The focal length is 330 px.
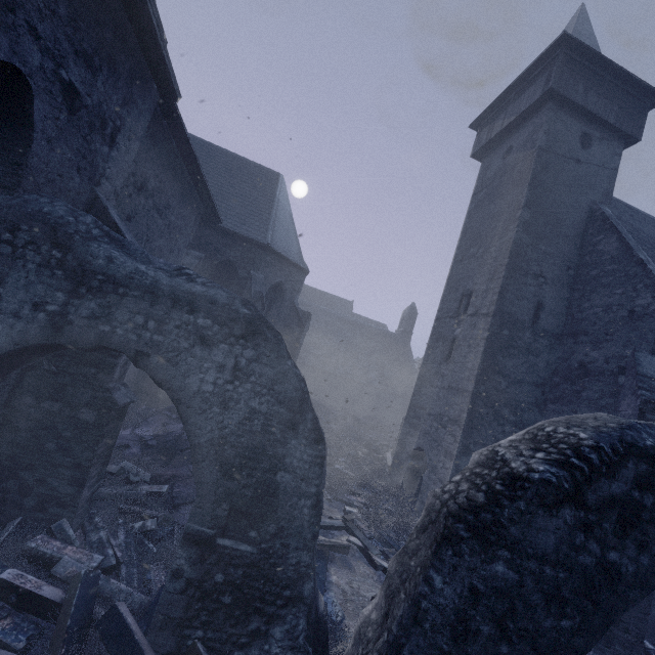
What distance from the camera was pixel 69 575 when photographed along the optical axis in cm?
363

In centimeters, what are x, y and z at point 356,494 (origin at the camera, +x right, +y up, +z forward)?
(83, -476, 931)

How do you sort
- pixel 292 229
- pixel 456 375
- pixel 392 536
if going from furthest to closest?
pixel 292 229 → pixel 456 375 → pixel 392 536

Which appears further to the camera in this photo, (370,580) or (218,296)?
(370,580)

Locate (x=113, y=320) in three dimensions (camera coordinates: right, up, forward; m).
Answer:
(-2.30, 0.07, 3.52)

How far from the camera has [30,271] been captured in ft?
11.3

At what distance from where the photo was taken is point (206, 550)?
3404mm

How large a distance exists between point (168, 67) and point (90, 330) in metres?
4.24

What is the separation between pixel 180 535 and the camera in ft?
16.6

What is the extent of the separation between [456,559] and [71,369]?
17.6ft

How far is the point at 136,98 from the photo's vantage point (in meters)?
5.14

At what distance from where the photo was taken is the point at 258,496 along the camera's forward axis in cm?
350

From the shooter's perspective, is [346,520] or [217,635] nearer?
[217,635]

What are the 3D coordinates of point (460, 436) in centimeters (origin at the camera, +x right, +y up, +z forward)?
(368, -303, 910)

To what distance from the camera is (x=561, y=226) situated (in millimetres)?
10188

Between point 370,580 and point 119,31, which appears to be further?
point 370,580

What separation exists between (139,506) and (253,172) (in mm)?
15519

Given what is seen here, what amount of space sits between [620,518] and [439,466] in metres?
7.16

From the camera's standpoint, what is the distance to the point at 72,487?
4.70 m

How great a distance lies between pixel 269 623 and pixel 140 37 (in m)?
7.54

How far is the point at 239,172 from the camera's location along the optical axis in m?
16.2

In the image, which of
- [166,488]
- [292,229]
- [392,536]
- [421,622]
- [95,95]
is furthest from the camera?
[292,229]

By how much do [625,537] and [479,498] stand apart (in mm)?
1217
